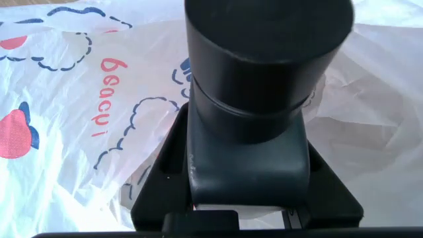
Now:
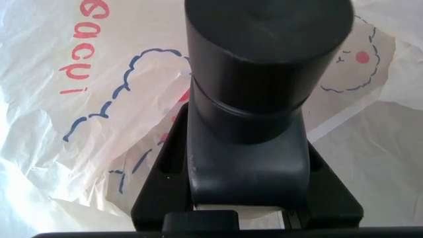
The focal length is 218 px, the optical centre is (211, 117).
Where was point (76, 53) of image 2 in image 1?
[101, 107]
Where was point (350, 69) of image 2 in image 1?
hidden
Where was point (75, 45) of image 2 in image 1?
[100, 102]
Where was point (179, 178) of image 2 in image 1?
on the gripper
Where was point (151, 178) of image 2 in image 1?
on the gripper
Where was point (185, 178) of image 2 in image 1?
on the gripper
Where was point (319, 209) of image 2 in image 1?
on the gripper
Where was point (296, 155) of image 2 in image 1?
on the gripper
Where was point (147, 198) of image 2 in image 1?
on the gripper
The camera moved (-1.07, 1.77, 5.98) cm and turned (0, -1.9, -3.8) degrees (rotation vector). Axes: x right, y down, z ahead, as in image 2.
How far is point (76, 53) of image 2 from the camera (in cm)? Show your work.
Match in image 1: (101, 107)
Lens distortion: small
With the camera's turn undone = (101, 107) rotated by (0, 1.9, 3.8) degrees = (111, 100)
Disparity in y = 100 - 53 = 47 px
Pixels from centre = 100 - 117 = -17 px
Depth = (focal length * move down - pixels from centre * move ahead) / disparity = (218 * 1.77 - (-17) * 5.98) / 47 = (385.86 - (-101.66)) / 47 = 487.52 / 47 = 10.4 cm
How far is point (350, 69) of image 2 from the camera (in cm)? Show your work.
Match in image 1: hidden, so can't triangulate
Depth by eye: about 17.2 cm
